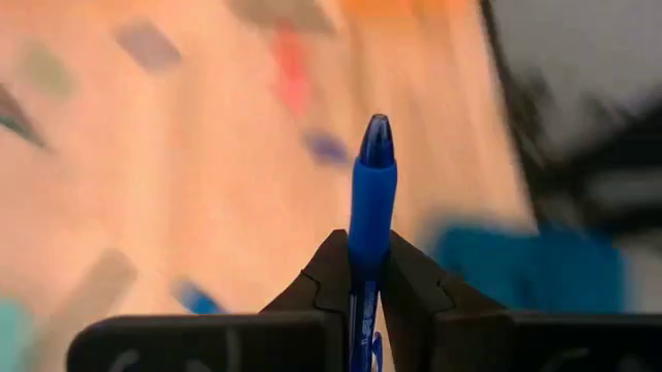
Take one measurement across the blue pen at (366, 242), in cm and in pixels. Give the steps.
Physical size ≈ 1.1 cm
Opposite edges: (347, 241), (388, 244)
Size in the image = √((388 − 347)² + (244 − 241)²) = 41 px
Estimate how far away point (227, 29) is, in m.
0.447
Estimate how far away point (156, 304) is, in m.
0.351
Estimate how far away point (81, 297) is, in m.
0.351
